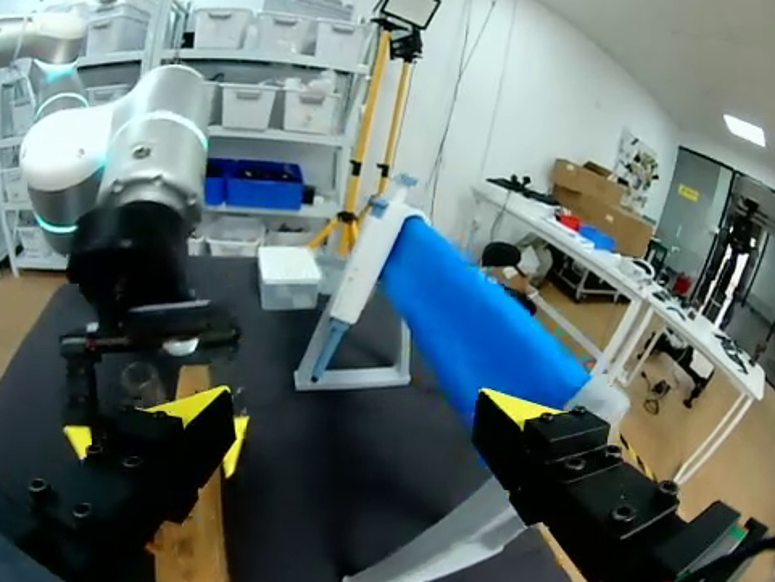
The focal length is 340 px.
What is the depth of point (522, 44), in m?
2.18
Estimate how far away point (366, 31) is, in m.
1.47
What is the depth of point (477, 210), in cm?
265.8
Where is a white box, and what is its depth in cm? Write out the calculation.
Location: (290, 274)
Edge pixels: (260, 278), (321, 278)
Apparent span = 321 − 260 = 61 px
Physical span ≈ 10.5 cm
Distance = focal length × physical span / apparent span = 340 × 10.5 / 61 = 58.5 cm
